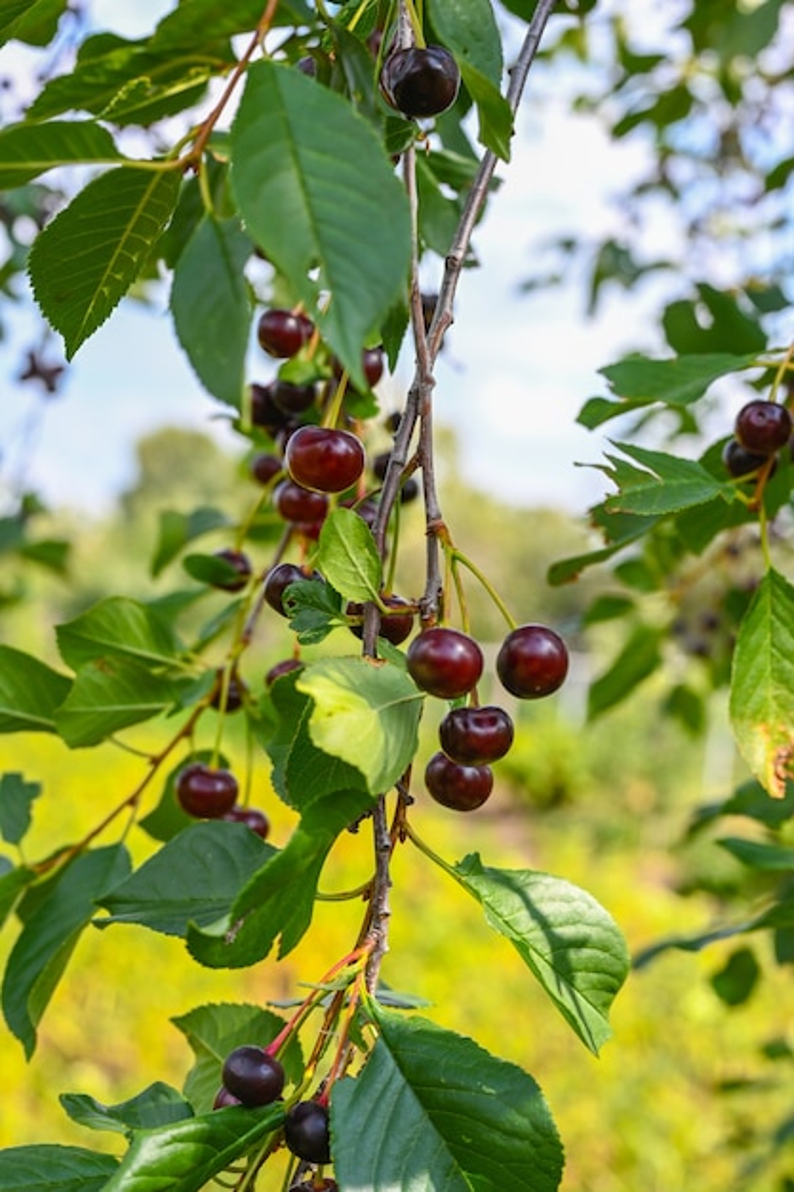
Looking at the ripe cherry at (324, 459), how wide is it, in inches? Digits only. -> 0.8
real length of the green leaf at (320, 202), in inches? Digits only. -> 2.6
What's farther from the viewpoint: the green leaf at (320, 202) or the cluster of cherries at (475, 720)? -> cluster of cherries
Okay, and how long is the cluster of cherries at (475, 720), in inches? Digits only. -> 1.9
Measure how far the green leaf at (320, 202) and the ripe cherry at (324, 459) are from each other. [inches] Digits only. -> 4.4
